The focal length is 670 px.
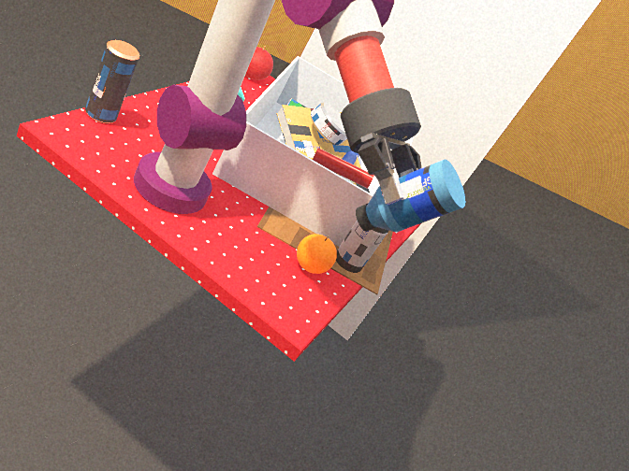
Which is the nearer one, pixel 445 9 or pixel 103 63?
pixel 103 63

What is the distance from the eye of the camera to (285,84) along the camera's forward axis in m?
1.485

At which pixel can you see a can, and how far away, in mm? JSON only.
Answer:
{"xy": [111, 81], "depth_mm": 1092}

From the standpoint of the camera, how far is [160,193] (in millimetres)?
1024

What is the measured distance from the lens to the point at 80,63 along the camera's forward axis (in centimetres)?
264.8

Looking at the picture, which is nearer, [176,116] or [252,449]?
[176,116]

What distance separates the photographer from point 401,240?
1.318 meters

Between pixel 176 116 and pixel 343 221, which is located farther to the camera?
pixel 343 221

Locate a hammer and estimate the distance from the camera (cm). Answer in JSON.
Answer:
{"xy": [343, 166], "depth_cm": 116.8}

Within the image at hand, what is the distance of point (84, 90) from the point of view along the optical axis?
8.267 feet

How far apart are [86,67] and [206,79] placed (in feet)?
6.234

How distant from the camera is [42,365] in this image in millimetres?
1572

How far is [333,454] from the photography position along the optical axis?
177.0cm

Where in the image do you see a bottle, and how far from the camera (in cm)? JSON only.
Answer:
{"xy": [418, 200], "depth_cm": 71.0}

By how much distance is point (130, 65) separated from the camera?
42.73 inches

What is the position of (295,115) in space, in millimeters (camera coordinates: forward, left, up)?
(1315, 37, 235)

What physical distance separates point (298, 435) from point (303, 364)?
9.89 inches

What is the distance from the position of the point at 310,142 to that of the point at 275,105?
0.797ft

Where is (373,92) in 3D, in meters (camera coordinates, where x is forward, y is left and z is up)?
(0.724, -0.064, 0.154)

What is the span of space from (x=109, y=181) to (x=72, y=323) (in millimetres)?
786
